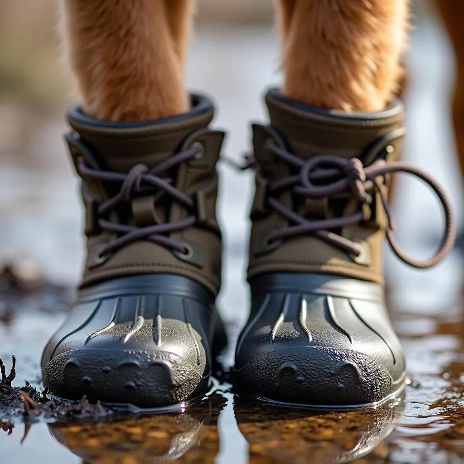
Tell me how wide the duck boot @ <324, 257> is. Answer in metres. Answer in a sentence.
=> For the duck boot @ <324, 257>, the width is 0.082 m.
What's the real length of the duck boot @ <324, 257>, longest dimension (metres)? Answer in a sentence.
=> Tip to tip, the duck boot @ <324, 257> measures about 0.131 m.
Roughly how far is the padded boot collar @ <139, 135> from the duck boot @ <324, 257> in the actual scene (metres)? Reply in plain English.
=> Straight-line distance, the padded boot collar @ <139, 135> to the duck boot @ <324, 257>: 0.097 m.
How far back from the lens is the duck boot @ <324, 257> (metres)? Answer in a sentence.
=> From the lens, the duck boot @ <324, 257> is about 0.479 m away.
